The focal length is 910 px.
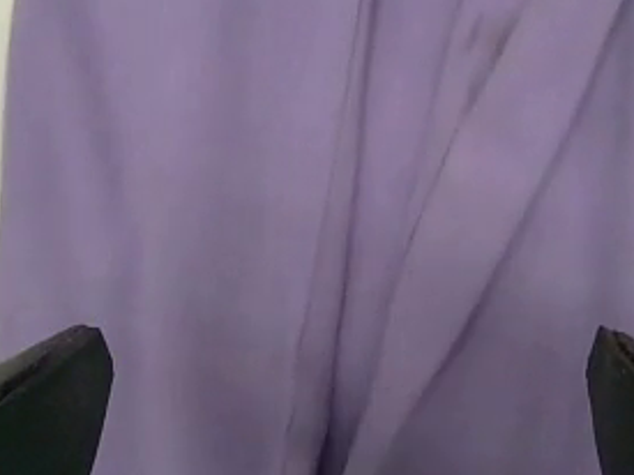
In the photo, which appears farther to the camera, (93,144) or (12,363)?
(93,144)

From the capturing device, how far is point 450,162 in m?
0.25

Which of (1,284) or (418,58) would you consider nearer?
(418,58)

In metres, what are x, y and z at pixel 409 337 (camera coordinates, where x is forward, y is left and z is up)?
(0.254, -0.026, -0.028)

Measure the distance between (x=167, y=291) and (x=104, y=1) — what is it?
84 millimetres

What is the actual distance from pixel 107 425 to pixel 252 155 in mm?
93

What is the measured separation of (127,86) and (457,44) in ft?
0.31

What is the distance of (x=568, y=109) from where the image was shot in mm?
239

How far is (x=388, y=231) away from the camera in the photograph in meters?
0.25

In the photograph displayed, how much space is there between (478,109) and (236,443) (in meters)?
0.12

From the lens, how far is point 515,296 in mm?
248

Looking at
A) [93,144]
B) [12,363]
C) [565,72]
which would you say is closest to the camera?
[12,363]

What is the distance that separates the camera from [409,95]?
9.73 inches

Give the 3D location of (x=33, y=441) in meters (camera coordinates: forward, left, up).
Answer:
(0.122, 0.037, -0.027)

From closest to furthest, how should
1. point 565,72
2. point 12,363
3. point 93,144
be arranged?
point 12,363
point 565,72
point 93,144

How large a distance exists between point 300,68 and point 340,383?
90 millimetres

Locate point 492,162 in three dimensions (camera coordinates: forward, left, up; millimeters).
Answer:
(244, -48, 20)

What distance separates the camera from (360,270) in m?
0.26

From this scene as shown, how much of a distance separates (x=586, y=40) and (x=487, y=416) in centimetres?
10.7

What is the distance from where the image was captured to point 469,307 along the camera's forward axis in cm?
25.0

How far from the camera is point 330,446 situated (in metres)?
0.26

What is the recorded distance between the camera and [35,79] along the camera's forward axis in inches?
10.47
